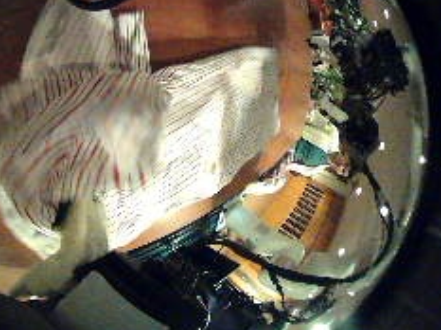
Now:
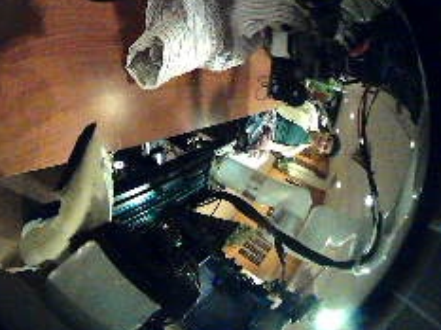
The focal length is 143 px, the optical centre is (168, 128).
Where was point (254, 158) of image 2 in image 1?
[270, 185]
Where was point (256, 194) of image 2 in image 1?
[256, 243]
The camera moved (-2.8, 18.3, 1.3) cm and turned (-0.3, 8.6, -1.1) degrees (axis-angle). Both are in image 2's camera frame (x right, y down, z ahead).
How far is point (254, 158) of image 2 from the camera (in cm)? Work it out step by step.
Same point in image 1: (270, 185)
Lens distortion: too large to triangulate
Depth by eye ≈ 84.6 cm
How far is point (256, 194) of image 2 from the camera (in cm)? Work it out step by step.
Same point in image 1: (256, 243)
Lens distortion: too large to triangulate
Depth by eye ≈ 34.7 cm
